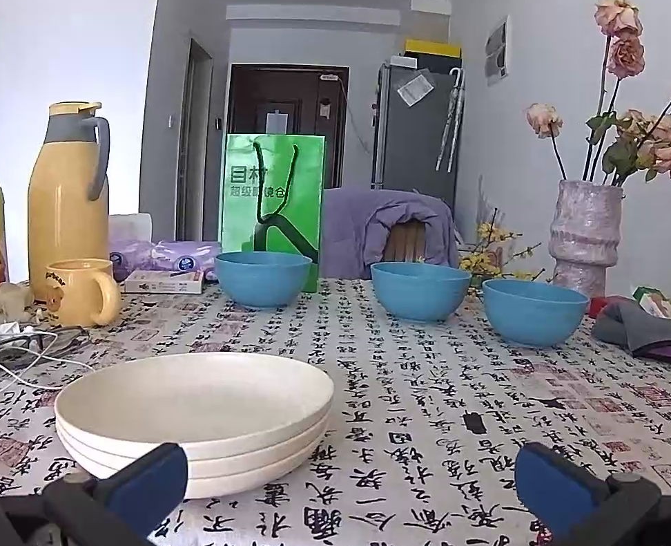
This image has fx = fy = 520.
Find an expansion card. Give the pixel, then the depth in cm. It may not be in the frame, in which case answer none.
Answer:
none
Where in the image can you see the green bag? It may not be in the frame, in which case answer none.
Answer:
(273, 202)
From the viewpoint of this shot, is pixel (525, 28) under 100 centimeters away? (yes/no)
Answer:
No.
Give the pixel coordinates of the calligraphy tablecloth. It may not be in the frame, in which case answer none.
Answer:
(393, 413)
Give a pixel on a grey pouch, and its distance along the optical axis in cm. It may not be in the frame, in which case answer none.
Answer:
(669, 337), 57.2 centimeters
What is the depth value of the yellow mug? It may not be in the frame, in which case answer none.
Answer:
About 58.4 centimeters.
